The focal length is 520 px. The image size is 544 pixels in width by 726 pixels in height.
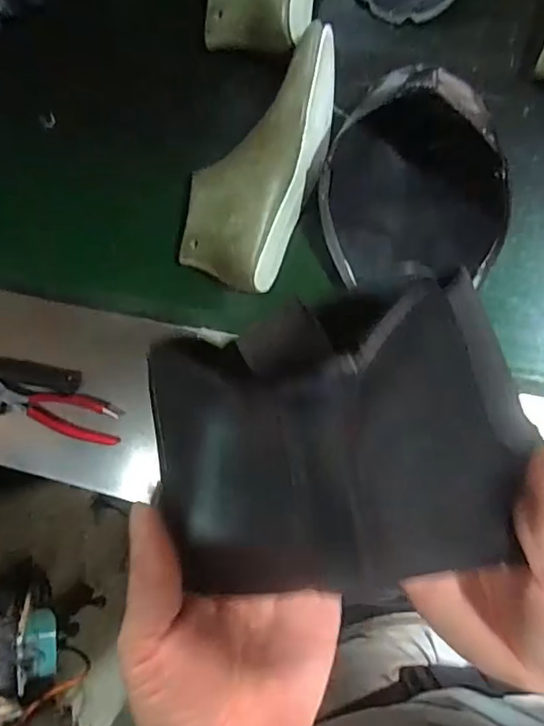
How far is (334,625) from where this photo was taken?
23.1 cm

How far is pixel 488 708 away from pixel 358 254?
44.2cm

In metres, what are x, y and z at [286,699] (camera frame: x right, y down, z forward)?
(0.006, 0.137, 0.213)

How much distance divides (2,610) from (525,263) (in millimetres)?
863

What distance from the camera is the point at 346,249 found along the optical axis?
60.0 centimetres

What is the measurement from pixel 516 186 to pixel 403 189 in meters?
0.12

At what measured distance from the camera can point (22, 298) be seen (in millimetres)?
695

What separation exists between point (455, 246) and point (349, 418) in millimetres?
473

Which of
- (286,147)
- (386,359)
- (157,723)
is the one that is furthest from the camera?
(286,147)

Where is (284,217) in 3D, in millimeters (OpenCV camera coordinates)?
(14, -158, 570)

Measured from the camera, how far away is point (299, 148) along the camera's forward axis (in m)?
0.54

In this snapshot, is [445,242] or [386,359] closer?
[386,359]

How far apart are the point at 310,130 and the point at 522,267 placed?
0.28 meters

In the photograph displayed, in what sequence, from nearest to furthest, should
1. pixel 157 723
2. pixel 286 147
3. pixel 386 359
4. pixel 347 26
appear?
pixel 386 359 → pixel 157 723 → pixel 286 147 → pixel 347 26

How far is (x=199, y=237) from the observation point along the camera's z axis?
0.60 m

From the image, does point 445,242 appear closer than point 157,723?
No

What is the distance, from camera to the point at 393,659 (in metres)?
0.35

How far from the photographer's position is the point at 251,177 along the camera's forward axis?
1.821 ft

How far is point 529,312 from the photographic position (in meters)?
0.59

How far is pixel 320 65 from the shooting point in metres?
0.53

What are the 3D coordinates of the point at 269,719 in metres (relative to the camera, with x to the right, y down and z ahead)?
(-0.001, 0.143, 0.210)

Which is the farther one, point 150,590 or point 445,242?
point 445,242

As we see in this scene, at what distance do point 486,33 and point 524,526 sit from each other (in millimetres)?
567
